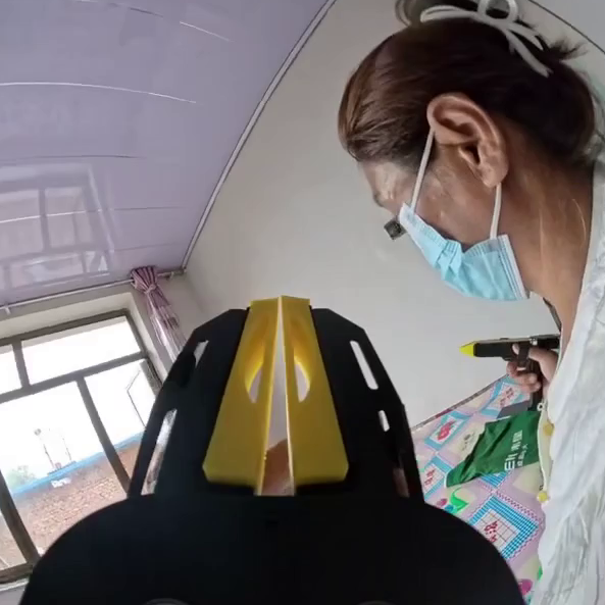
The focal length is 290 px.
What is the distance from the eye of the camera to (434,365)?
1.649 meters

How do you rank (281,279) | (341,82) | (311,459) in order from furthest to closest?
(281,279), (341,82), (311,459)

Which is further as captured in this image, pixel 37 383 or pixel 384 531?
pixel 37 383

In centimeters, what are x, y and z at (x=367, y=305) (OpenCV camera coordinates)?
(42.9, 2.0, 185.2)

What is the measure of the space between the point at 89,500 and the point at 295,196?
2814 millimetres

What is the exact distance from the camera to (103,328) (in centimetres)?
235.4

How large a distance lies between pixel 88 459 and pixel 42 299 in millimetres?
1468

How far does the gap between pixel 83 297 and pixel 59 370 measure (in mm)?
719

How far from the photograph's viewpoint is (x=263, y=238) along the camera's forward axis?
7.445ft

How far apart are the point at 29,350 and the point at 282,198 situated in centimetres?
257.8

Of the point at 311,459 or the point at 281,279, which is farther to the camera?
the point at 281,279

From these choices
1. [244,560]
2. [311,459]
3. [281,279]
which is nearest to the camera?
[244,560]

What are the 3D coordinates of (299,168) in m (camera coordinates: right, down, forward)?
(-0.014, -0.968, 1.945)

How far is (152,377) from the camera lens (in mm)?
2354

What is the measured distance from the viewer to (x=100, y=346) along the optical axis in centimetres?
223.5

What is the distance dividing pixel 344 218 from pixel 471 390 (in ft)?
4.412

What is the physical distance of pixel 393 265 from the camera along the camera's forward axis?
1703 millimetres

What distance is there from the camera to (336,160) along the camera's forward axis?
1.767 m

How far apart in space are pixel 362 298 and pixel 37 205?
2.352m

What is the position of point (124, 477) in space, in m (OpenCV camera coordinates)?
(-1.377, 1.387, 1.722)

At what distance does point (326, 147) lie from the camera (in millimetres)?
1782

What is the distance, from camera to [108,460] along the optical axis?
5.728ft
